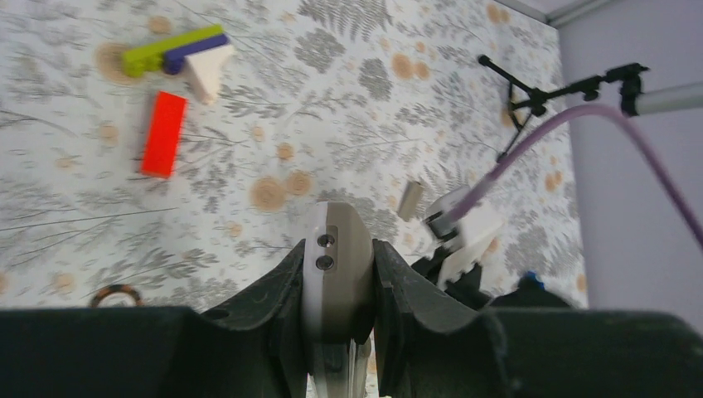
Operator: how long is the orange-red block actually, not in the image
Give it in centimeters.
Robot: About 7.6 cm
